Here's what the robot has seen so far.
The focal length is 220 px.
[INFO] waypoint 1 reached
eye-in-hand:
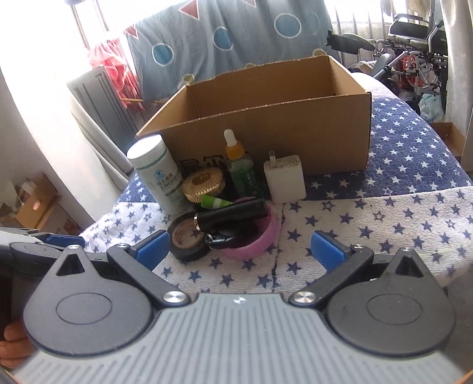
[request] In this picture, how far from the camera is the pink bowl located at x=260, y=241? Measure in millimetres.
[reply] 226
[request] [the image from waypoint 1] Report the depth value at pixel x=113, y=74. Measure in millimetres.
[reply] 1750
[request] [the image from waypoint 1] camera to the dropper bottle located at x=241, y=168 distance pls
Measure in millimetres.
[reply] 276
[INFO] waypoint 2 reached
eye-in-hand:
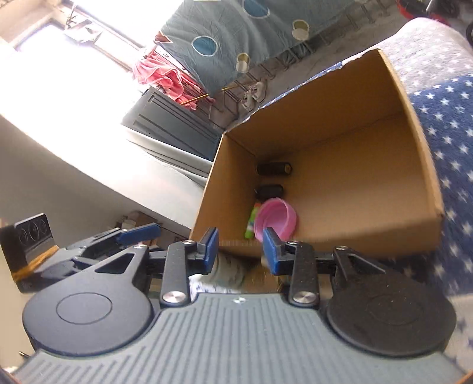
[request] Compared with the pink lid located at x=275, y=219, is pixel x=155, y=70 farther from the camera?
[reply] yep
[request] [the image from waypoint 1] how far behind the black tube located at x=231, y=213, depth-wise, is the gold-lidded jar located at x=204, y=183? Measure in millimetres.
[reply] 46
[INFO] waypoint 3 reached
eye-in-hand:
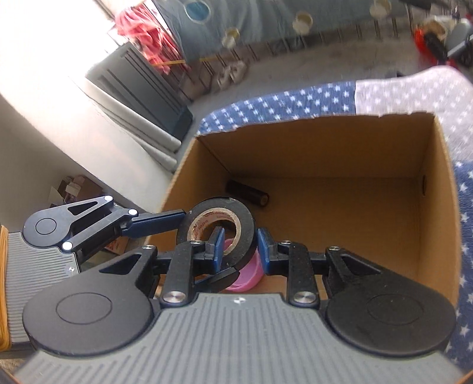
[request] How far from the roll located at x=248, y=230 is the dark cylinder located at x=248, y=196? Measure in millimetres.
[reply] 221
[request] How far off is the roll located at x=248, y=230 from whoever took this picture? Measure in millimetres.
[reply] 139
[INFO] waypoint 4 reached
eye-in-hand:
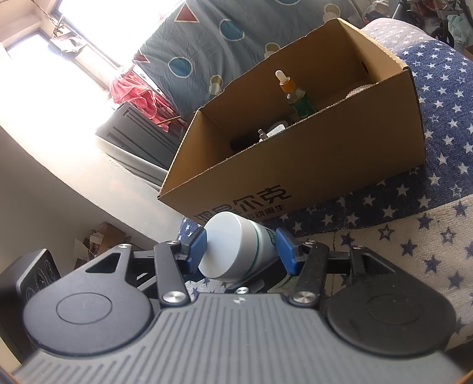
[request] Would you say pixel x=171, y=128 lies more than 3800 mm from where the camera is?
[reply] nope
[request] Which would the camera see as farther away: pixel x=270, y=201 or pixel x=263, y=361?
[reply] pixel x=270, y=201
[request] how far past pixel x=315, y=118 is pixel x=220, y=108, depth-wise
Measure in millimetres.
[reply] 264
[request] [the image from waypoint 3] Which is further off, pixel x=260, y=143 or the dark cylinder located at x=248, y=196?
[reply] dark cylinder located at x=248, y=196
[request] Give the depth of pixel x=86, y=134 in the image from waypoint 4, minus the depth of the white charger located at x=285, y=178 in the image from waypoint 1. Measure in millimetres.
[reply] 795
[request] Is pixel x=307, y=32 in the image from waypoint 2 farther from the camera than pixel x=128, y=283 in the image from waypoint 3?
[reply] yep
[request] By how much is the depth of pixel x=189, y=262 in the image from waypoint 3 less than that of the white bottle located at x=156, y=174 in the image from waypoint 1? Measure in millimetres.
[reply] 198
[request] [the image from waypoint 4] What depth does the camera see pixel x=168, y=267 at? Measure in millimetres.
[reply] 76
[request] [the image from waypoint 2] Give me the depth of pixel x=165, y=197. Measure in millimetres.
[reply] 1227
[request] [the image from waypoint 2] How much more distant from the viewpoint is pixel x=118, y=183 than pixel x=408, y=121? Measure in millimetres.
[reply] 805
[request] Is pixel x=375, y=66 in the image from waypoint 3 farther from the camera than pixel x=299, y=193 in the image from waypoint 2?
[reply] yep
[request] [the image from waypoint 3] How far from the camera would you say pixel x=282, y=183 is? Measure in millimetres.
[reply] 351
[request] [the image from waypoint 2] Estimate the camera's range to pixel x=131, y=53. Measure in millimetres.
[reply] 1937
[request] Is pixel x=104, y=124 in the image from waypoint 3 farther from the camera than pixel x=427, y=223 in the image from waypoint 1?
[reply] yep
